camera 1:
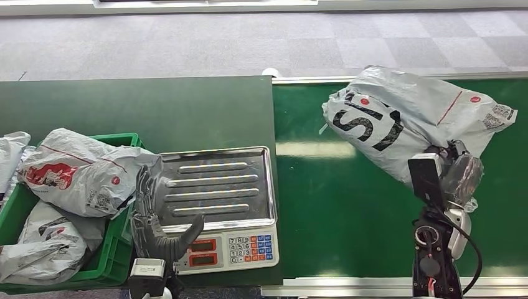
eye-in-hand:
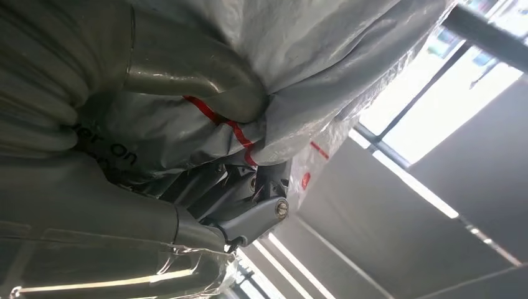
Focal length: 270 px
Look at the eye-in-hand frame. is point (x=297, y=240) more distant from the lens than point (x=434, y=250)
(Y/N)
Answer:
Y
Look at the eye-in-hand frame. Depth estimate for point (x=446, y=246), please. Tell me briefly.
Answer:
Estimated at 7.4 feet.
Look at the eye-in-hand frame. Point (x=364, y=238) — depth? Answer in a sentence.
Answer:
The depth is 8.8 feet.
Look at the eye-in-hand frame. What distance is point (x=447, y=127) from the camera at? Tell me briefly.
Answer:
Roughly 7.2 feet.
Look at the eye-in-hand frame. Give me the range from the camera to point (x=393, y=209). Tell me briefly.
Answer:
Roughly 8.0 feet.
